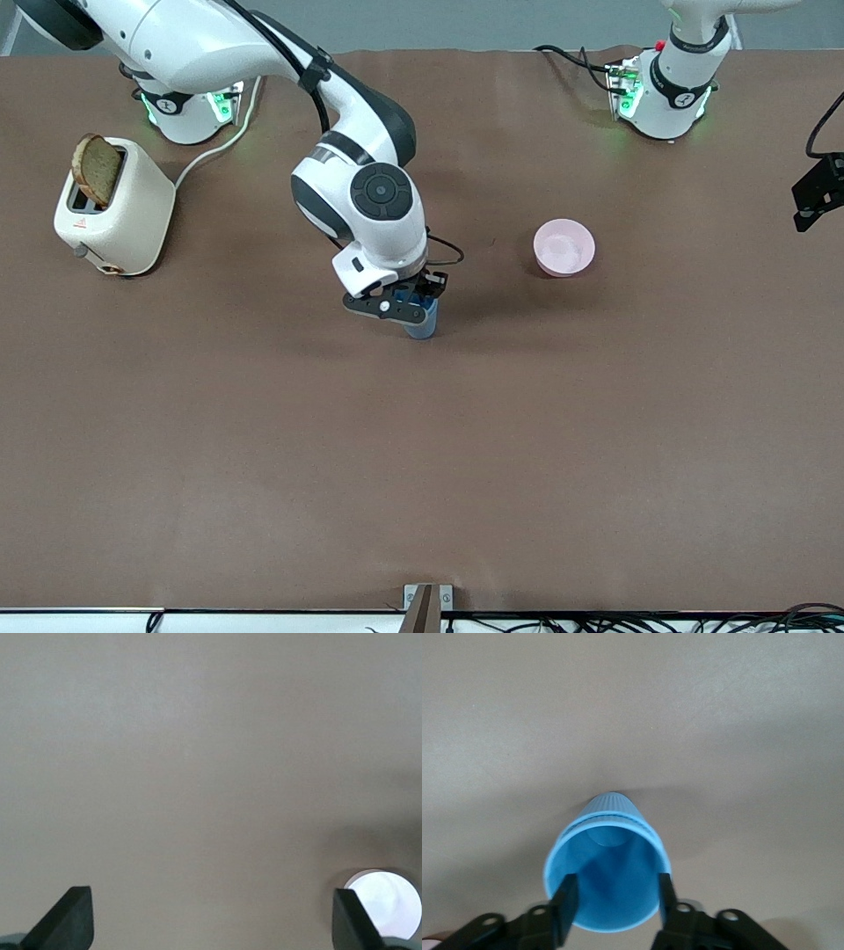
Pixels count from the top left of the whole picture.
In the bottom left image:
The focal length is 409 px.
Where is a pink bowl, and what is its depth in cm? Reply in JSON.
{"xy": [387, 901], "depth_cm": 63.4}
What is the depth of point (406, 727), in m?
0.617
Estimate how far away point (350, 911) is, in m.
0.131
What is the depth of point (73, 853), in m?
0.659
